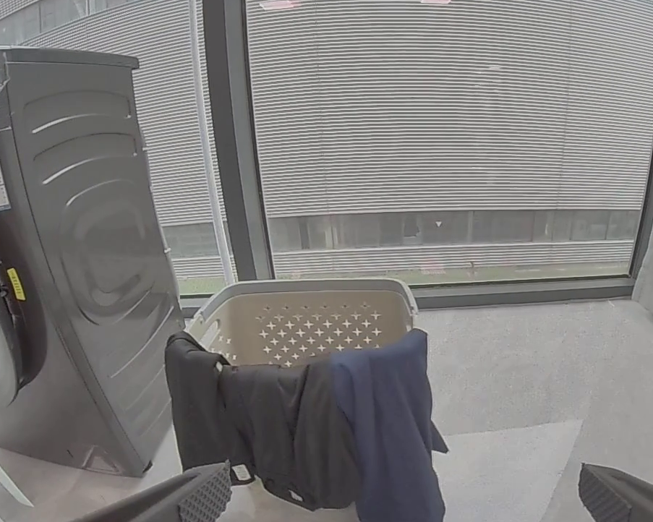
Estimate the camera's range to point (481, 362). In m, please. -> 0.96 m
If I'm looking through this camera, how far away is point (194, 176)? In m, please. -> 1.24 m
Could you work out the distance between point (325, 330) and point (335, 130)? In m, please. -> 0.68 m
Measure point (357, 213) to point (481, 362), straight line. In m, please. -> 0.63 m
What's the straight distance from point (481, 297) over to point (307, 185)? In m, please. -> 0.71 m
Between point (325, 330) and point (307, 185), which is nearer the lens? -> Point (325, 330)
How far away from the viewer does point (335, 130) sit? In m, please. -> 1.17 m
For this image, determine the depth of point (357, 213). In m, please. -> 1.27 m
